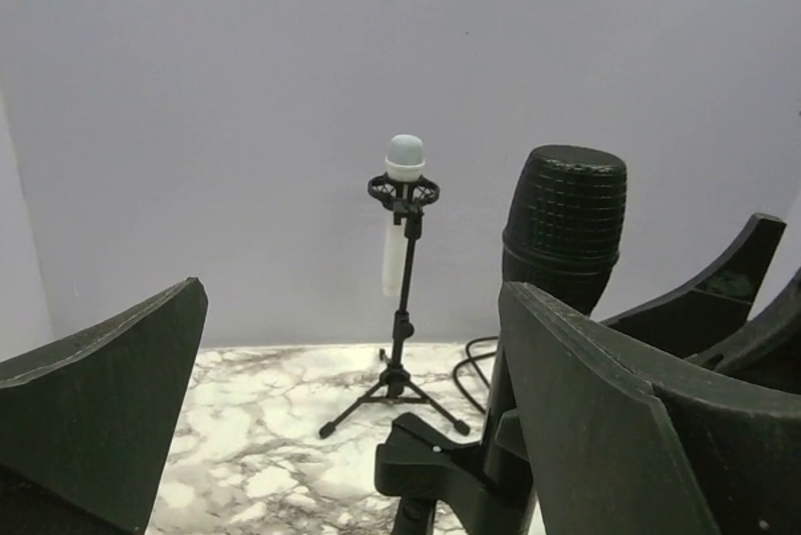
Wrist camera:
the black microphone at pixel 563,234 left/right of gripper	Right
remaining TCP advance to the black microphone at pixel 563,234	1.6 inches
